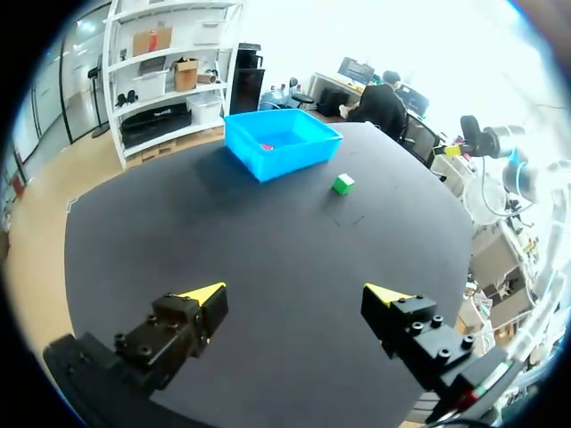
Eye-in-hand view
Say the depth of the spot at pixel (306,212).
About 32.2 cm.
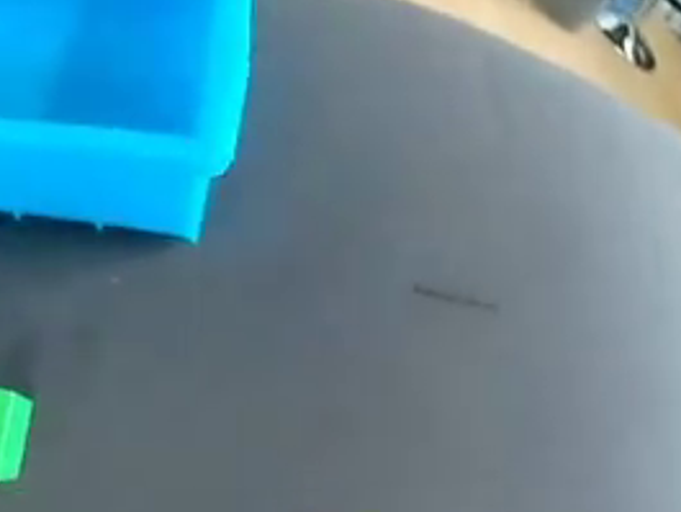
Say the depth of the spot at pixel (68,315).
About 18.5 cm.
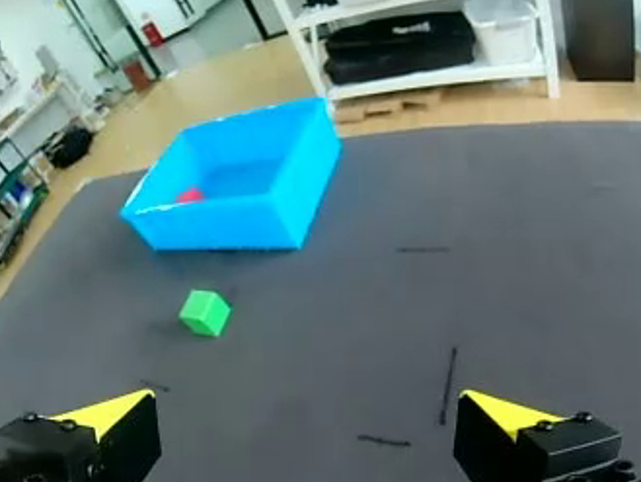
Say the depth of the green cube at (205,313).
About 35.6 cm.
